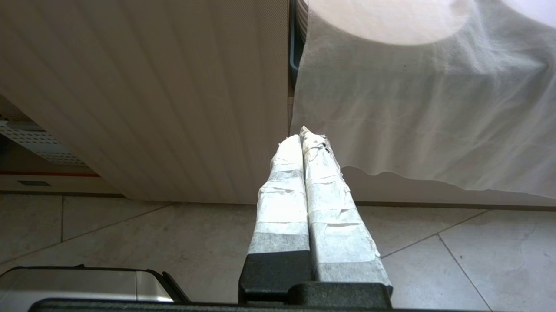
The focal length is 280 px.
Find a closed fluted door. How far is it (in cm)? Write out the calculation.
Position in the image: (152, 95)
Edge pixels: (11, 102), (287, 102)
Span in the image = 287 - 11 = 276 px
Real span ≈ 40.2 cm
Depth = focal length * real span / span in the image = 280 * 40.2 / 276 = 40.8 cm
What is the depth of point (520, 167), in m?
0.500
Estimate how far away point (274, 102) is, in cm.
38.5
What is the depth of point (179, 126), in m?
0.440
